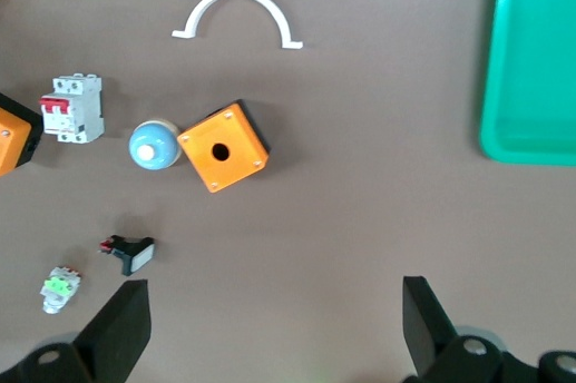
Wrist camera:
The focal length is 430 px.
Question: To bring the breaker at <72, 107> to the green tray at <573, 87>, is the motion to the right or to the left in the image?
Answer: right

Question: Can you tell me if the breaker is narrow enough for a gripper that opens to 40 millimeters?
Answer: no

